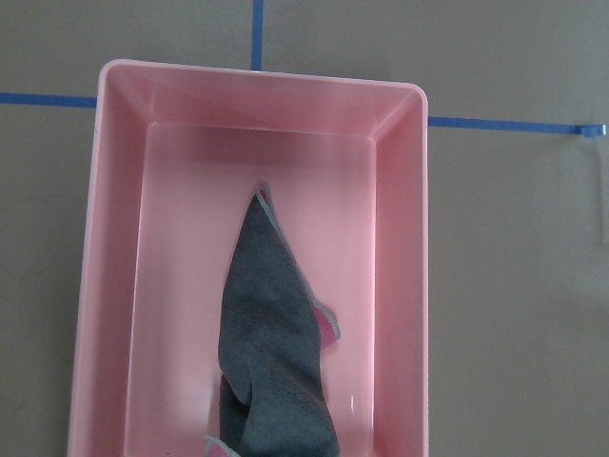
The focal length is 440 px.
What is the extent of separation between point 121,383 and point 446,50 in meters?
0.450

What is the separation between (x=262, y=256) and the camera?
0.398 metres

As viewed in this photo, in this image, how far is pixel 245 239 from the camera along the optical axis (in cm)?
40.0

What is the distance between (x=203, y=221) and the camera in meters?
0.413

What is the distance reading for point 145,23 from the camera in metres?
0.427

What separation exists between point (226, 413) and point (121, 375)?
0.313 feet

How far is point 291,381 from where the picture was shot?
349 mm

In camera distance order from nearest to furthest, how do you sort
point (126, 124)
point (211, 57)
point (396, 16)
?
point (126, 124) < point (211, 57) < point (396, 16)

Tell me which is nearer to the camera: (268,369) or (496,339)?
(268,369)

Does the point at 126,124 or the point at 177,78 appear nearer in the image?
the point at 177,78

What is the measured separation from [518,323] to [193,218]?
0.336 meters

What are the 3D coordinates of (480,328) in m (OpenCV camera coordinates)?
(0.173, 0.101, 0.436)

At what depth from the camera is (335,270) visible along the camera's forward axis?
16.65 inches

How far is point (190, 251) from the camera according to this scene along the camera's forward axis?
0.409 metres

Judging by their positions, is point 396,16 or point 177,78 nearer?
point 177,78

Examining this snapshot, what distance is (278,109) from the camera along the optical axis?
0.387m

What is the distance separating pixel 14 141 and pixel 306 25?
299 mm

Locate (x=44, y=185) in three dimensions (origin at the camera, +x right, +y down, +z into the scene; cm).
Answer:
(-23.8, -3.8, 40.0)

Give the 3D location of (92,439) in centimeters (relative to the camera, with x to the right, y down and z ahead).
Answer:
(-15.4, 15.3, 31.6)

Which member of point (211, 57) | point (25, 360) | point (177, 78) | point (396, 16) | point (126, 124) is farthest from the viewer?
point (396, 16)

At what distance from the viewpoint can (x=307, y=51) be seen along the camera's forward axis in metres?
0.444

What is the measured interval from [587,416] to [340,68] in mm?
431

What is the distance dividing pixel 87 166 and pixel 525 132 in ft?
1.444
